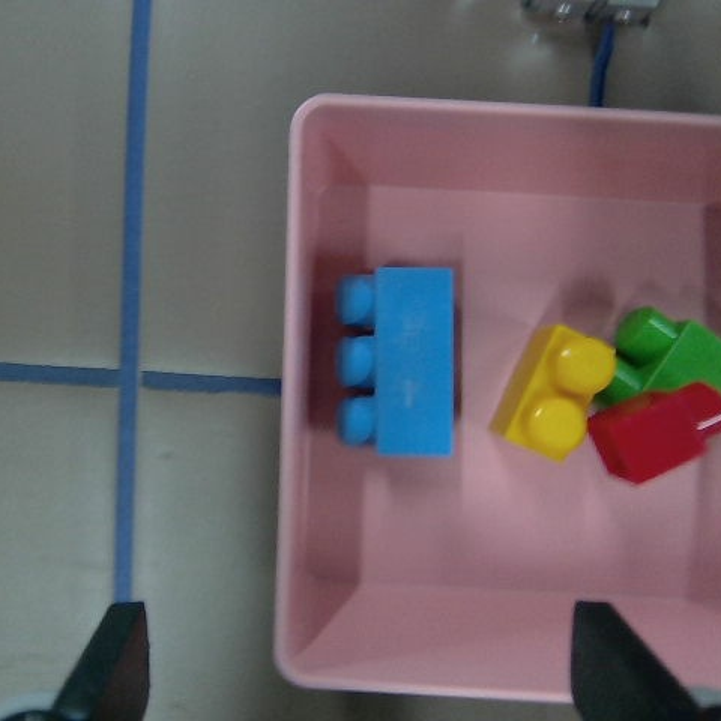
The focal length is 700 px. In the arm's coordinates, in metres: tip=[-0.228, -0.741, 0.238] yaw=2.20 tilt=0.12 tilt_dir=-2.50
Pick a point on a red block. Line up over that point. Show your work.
Red block: pixel (645, 436)
Going straight down, the gripper lands at: (337, 472)
Error right in the picture ≈ 0.138 m
Error up in the picture ≈ 0.023 m
Picture right, in the arm's axes = (cos(yaw), sin(yaw)) = (cos(2.20), sin(2.20)) = (-0.589, 0.808)
Picture up, in the arm's axes = (-sin(yaw), cos(yaw)) = (-0.808, -0.589)
Move = error right · picture right + error up · picture up = 0.138 · (-0.589, 0.808) + 0.023 · (-0.808, -0.589) = (-0.100, 0.098) m
New position = tip + move = (-0.228, -0.741) + (-0.100, 0.098) = (-0.328, -0.643) m
Length of the move = √((-0.100)² + 0.098²) = 0.140 m
Lined up before moving (within 0.02 m)? 0.140 ≥ 0.02, so no
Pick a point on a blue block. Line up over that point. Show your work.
Blue block: pixel (404, 361)
Going straight down, the gripper lands at: (337, 472)
Error right in the picture ≈ 0.034 m
Error up in the picture ≈ 0.060 m
Picture right, in the arm's axes = (cos(yaw), sin(yaw)) = (cos(2.20), sin(2.20)) = (-0.589, 0.808)
Picture up, in the arm's axes = (-sin(yaw), cos(yaw)) = (-0.808, -0.589)
Move = error right · picture right + error up · picture up = 0.034 · (-0.589, 0.808) + 0.060 · (-0.808, -0.589) = (-0.069, -0.008) m
New position = tip + move = (-0.228, -0.741) + (-0.069, -0.008) = (-0.297, -0.749) m
Length of the move = √((-0.069)² + (-0.008)²) = 0.069 m
Lined up before moving (within 0.02 m)? 0.069 ≥ 0.02, so no
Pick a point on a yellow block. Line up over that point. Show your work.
Yellow block: pixel (565, 367)
Going straight down, the gripper lands at: (337, 472)
Error right in the picture ≈ 0.108 m
Error up in the picture ≈ 0.055 m
Picture right, in the arm's axes = (cos(yaw), sin(yaw)) = (cos(2.20), sin(2.20)) = (-0.589, 0.808)
Picture up, in the arm's axes = (-sin(yaw), cos(yaw)) = (-0.808, -0.589)
Move = error right · picture right + error up · picture up = 0.108 · (-0.589, 0.808) + 0.055 · (-0.808, -0.589) = (-0.108, 0.055) m
New position = tip + move = (-0.228, -0.741) + (-0.108, 0.055) = (-0.336, -0.686) m
Length of the move = √((-0.108)² + 0.055²) = 0.121 m
Lined up before moving (within 0.02 m)? 0.121 ≥ 0.02, so no
